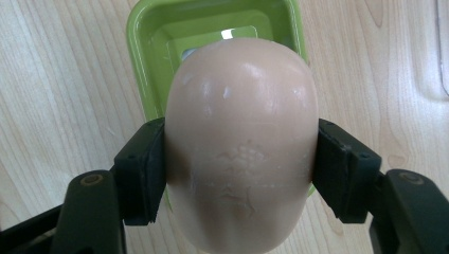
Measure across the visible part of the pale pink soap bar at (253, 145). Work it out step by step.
True span ≈ 5.5 cm
Endpoints: (165, 145), (315, 145)
Apparent span = 315 - 165 = 150 px
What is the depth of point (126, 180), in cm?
6.8
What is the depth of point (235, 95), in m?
0.07
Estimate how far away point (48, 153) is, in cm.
14.9
